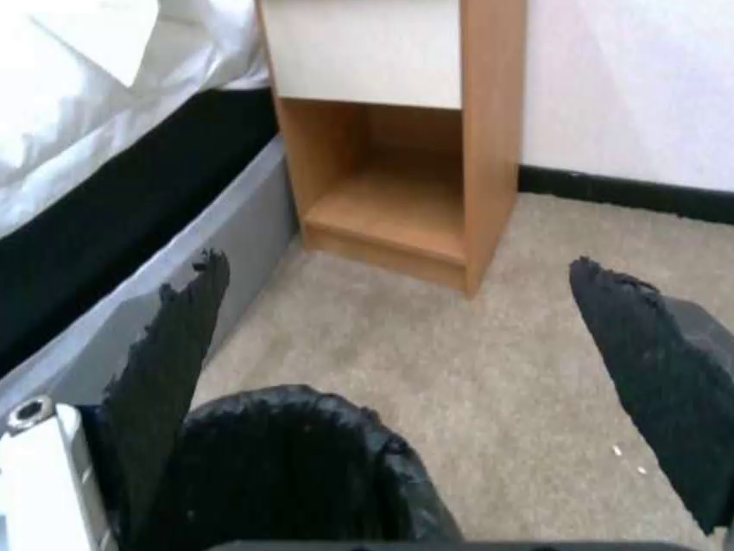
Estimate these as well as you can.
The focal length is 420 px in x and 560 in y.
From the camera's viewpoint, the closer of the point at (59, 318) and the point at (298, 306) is the point at (59, 318).
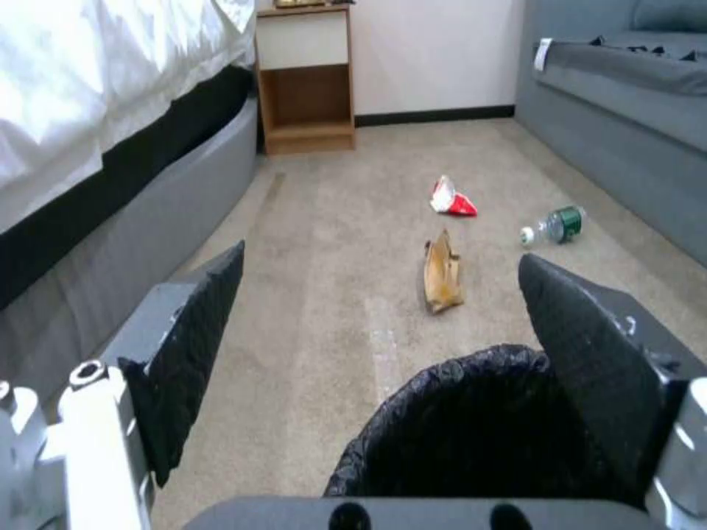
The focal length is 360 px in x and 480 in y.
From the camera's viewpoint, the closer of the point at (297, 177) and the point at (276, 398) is the point at (276, 398).
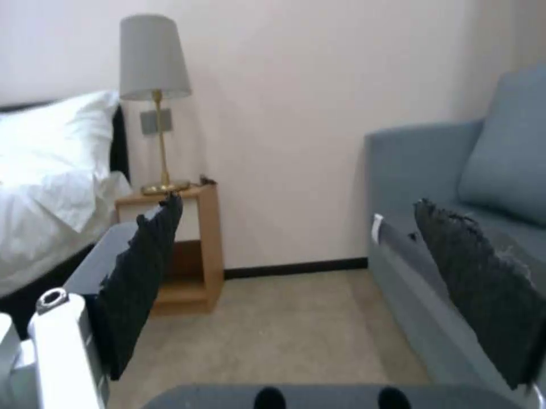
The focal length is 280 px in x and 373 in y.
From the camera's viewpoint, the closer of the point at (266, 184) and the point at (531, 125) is the point at (531, 125).
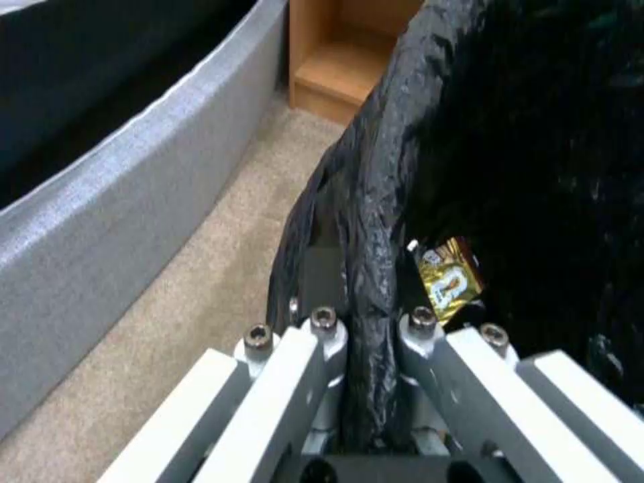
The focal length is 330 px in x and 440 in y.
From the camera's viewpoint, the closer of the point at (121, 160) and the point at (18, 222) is the point at (18, 222).
